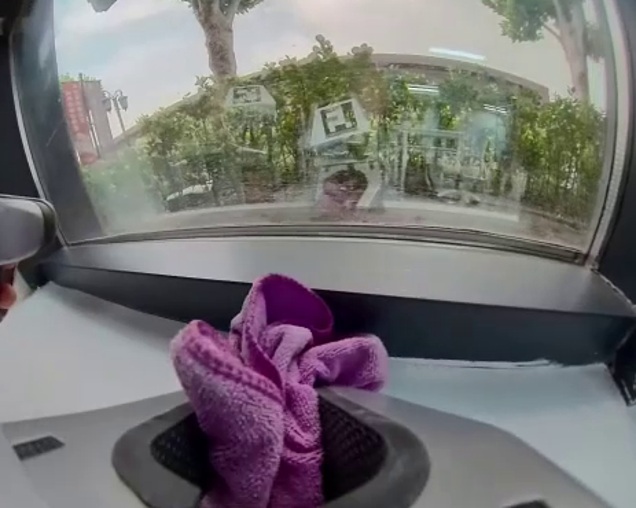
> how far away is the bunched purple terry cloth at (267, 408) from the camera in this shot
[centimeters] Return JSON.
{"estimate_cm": 6.0}
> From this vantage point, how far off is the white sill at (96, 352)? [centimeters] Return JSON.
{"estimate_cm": 10.4}
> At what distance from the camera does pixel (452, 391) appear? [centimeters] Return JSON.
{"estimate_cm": 9.9}
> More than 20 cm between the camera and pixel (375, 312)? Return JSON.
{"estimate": false}
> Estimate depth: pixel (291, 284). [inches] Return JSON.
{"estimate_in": 4.1}
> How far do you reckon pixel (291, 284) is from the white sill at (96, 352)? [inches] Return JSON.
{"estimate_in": 7.4}
